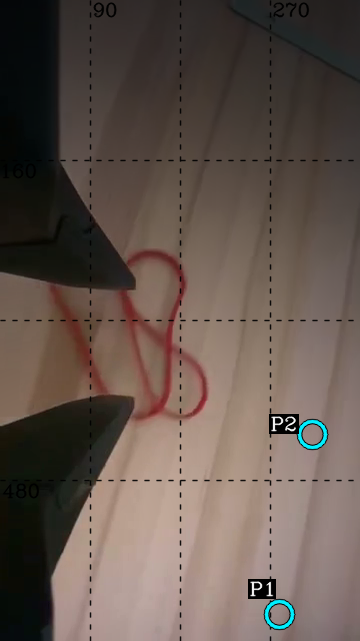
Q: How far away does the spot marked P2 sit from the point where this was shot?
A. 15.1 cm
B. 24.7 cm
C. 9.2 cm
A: A. 15.1 cm
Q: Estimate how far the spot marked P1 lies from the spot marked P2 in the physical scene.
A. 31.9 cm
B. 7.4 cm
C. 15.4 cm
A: B. 7.4 cm
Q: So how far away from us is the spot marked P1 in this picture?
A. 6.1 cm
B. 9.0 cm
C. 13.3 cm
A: C. 13.3 cm
